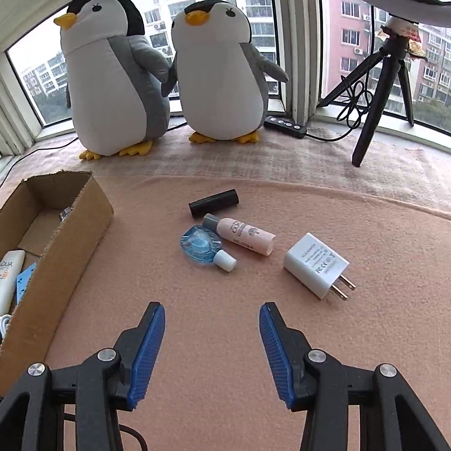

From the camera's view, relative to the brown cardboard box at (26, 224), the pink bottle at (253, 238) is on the right.
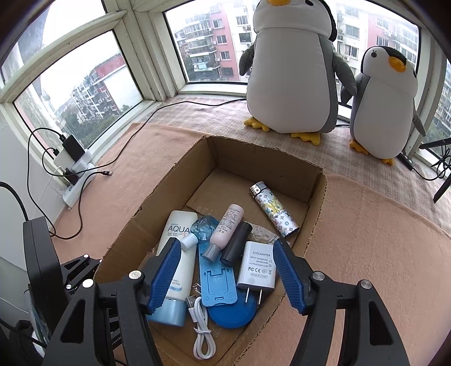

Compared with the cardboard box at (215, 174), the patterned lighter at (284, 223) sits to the right in the photo.
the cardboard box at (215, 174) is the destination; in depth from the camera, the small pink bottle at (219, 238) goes farther
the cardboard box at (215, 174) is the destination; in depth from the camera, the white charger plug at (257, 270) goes farther
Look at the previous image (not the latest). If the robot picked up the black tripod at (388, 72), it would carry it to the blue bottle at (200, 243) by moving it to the left in the frame.
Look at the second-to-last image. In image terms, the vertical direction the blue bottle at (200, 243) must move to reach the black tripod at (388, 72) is up.
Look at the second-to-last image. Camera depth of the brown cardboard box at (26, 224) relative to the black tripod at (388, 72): farther.
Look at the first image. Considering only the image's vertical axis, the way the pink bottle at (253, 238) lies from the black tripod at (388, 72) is down.
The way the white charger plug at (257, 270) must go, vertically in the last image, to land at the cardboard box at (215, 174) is up.
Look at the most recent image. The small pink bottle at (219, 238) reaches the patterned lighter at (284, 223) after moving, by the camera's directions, 72 millimeters right, 13 millimeters up and 11 millimeters forward.
